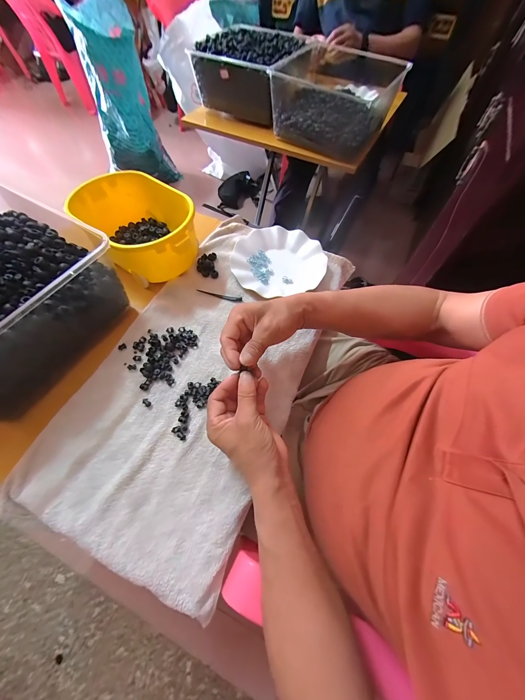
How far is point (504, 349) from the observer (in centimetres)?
24.1

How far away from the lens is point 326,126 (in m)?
0.713

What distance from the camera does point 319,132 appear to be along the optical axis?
0.721 meters

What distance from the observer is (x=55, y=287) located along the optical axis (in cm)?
31.9

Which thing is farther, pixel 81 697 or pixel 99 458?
pixel 81 697

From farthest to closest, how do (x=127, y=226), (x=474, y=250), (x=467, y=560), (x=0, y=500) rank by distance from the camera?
1. (x=127, y=226)
2. (x=474, y=250)
3. (x=0, y=500)
4. (x=467, y=560)

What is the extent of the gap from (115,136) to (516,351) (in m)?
1.772

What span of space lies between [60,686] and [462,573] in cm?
96.5

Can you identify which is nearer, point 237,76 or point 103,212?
point 103,212

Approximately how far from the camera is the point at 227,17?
3.792 ft

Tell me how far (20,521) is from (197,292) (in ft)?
1.351

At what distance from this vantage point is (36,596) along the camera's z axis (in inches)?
26.47

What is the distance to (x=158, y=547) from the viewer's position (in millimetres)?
309

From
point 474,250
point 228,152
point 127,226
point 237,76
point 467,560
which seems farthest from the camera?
point 228,152

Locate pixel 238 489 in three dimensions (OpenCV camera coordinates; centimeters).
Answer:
(-3.1, 18.3, 33.8)

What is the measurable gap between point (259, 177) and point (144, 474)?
1670 mm

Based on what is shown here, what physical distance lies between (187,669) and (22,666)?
1.302 ft

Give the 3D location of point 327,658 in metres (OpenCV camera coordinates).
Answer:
(0.058, 0.274, 0.229)

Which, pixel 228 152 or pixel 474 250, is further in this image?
pixel 228 152

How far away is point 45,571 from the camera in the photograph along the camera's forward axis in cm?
69.2

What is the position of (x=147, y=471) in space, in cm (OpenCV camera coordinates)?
(-15.5, 16.4, 34.7)

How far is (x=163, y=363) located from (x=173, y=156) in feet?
7.593

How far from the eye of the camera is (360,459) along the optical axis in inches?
10.83
